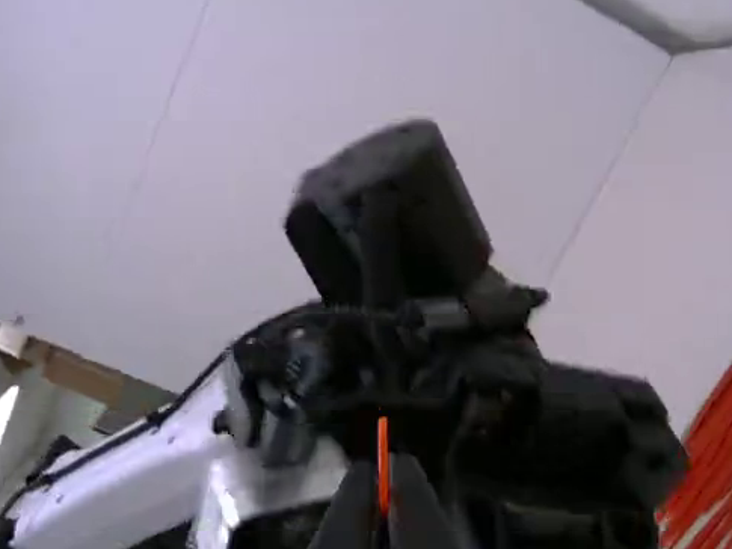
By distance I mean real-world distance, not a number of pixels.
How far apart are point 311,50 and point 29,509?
2.086ft

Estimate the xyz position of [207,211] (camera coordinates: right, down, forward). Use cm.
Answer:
(-22.4, -8.9, 84.6)

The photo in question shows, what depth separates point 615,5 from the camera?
0.793 meters

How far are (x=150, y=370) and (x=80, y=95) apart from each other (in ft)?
1.330

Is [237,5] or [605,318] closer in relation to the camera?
[605,318]

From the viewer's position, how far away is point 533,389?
0.163 metres

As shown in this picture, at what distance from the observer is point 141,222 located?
846 millimetres

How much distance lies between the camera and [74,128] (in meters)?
0.807

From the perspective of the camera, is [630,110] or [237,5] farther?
[630,110]

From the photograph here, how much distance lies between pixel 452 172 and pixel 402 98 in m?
0.636

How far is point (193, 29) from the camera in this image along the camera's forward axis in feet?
2.555

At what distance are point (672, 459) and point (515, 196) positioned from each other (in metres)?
0.727

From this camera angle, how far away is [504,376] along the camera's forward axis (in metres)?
0.164

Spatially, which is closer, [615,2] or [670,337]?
[670,337]

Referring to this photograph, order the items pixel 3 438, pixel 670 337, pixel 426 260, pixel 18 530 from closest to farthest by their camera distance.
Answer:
1. pixel 426 260
2. pixel 18 530
3. pixel 670 337
4. pixel 3 438

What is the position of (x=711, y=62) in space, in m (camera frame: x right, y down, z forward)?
(0.432, -0.265, 0.721)

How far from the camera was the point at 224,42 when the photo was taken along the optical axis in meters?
0.785

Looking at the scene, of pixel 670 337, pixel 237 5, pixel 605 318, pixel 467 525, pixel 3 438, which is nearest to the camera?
pixel 467 525

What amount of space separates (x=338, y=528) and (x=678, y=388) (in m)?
0.577

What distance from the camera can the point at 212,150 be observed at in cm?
82.2

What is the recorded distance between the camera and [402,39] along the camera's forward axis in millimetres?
795

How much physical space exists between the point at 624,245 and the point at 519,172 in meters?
0.186

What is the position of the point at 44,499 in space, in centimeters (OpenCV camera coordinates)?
(-18.6, 13.1, 34.6)
